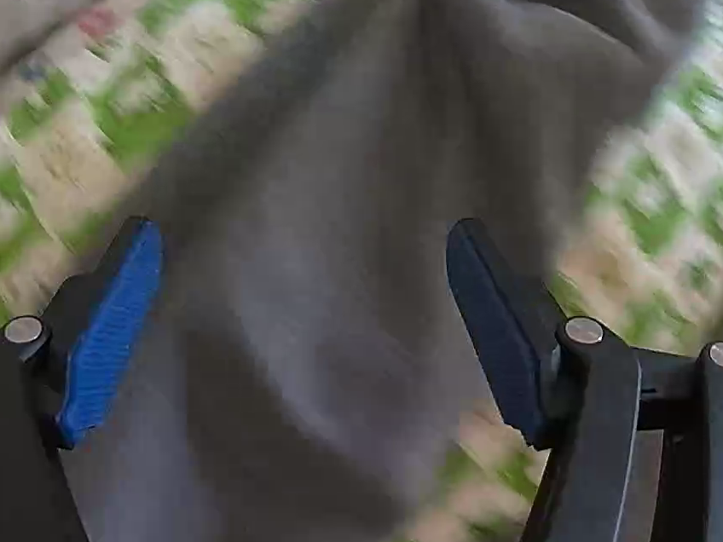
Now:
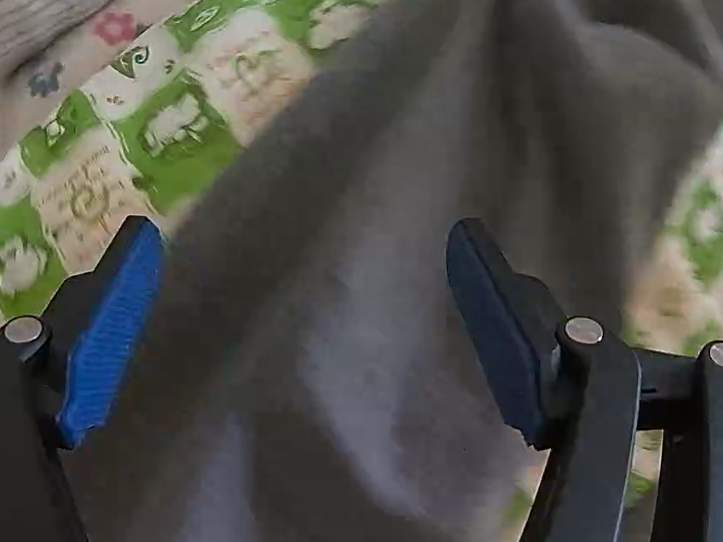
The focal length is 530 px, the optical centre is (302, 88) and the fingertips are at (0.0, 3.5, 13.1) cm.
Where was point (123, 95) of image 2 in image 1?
[97, 73]
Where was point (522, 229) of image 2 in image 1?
[445, 191]
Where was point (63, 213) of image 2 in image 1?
[43, 175]
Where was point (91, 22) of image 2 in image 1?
[76, 19]
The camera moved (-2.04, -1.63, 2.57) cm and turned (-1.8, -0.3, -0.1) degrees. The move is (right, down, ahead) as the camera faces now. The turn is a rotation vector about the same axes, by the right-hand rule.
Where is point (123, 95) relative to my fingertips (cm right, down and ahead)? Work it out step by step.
In image 1: (97, 73)
Lens distortion: small
With the camera's turn undone = (97, 73) rotated by (1.8, 0.3, 0.1) degrees = (100, 56)
Shift in y = 56 - 95 = -39 px
Pixels from centre = 56 - 88 = -32 px
Depth = (focal length * move down - pixels from centre * move ahead) / shift = (530 * (-1.63) - (-32) * 2.57) / (-39) = (-863.9 - (-82.24)) / (-39) = -781.66 / (-39) = 20.0 cm
Right of the camera ≈ -7.1 cm
Down from the camera ≈ 0.2 cm
From the fingertips = (right, down, depth) - fingertips = (-7.1, 0.2, 20.0) - (0.0, 3.5, 13.1) = (-7.1, -3.3, 6.9) cm
Would closing now pinch that exact spot? no
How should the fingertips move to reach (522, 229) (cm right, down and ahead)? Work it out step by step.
In image 1: (445, 191)
Lens distortion: too large to triangulate
Estimated depth ≈ 16.3 cm
Right of the camera ≈ 7.4 cm
Down from the camera ≈ 4.7 cm
From the fingertips = (right, down, depth) - fingertips = (7.4, 4.7, 16.3) - (0.0, 3.5, 13.1) = (7.4, 1.2, 3.2) cm
Would closing now pinch that exact spot? no
